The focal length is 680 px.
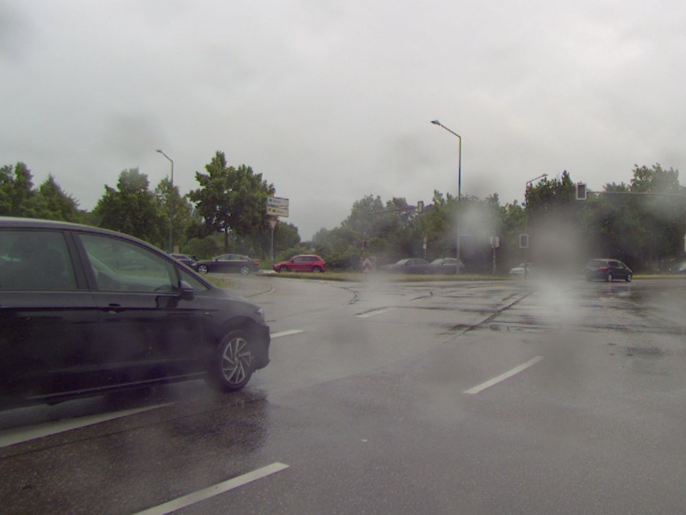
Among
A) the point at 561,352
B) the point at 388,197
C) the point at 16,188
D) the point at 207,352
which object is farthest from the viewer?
the point at 16,188

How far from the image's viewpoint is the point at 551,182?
238ft

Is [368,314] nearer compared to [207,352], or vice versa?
[207,352]

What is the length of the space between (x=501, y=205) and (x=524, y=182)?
8.26 metres

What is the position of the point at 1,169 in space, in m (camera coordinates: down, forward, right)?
(-7.73, 64.51, -31.19)

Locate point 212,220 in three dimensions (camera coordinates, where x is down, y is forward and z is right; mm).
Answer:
(-3265, 63503, -11927)

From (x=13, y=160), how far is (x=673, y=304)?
60302mm

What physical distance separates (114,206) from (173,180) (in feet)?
38.2

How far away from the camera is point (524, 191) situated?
75.9 metres

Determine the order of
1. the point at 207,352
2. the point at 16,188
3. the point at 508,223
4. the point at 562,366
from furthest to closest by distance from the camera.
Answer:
the point at 508,223
the point at 16,188
the point at 562,366
the point at 207,352

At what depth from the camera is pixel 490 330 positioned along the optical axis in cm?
1201

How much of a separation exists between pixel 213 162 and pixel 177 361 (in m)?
56.9

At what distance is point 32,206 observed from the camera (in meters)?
64.0

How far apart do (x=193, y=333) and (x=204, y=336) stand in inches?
7.6

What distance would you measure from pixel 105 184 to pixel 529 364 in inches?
2406

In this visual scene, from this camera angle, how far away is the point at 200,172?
62.8 metres

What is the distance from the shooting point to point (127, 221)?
208 ft

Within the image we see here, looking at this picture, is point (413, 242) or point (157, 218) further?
point (413, 242)

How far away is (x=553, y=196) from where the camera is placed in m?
74.4

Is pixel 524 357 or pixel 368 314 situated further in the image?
pixel 368 314

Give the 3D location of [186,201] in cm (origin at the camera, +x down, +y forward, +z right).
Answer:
(-571, 7349, -1657)

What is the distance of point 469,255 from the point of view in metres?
74.2

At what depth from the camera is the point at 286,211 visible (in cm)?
4543
